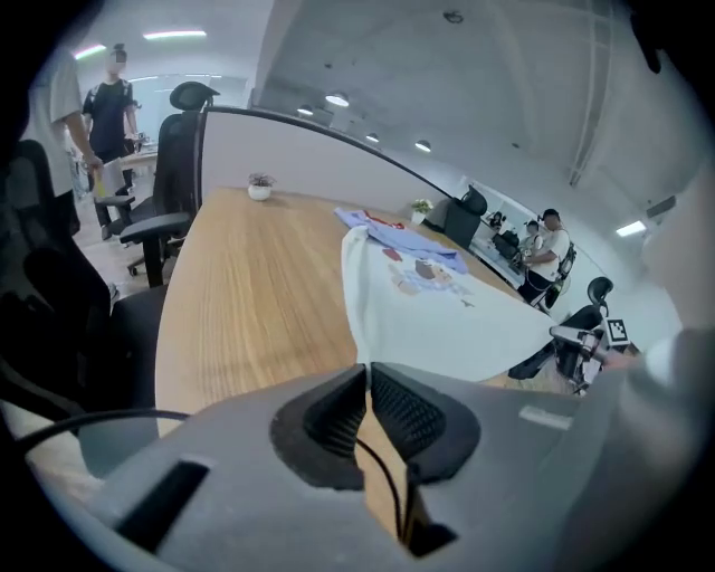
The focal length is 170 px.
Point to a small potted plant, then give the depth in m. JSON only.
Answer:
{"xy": [259, 188], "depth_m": 0.371}

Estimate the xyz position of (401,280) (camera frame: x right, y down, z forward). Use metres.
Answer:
(0.077, -0.004, 0.324)

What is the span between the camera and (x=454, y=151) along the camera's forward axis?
419.5 cm

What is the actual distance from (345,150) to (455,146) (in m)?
5.996

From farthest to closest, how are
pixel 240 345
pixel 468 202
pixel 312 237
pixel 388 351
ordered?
pixel 468 202, pixel 312 237, pixel 388 351, pixel 240 345

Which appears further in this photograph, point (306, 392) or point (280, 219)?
point (280, 219)

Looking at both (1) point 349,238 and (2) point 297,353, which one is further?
(1) point 349,238

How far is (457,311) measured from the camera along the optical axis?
12.59 inches

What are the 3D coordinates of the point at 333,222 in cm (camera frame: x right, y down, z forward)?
(-8.0, -16.7, 44.9)

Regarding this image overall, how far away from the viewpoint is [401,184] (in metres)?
0.800

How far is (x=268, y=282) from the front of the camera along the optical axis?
8.20 inches

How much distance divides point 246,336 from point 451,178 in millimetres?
6602

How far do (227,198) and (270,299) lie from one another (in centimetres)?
39.1

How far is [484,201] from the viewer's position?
108.9 cm

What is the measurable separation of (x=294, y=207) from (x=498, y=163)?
6063 mm

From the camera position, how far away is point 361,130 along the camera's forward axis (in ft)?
16.734

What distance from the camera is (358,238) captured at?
40.3 centimetres

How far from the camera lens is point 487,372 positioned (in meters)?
0.214
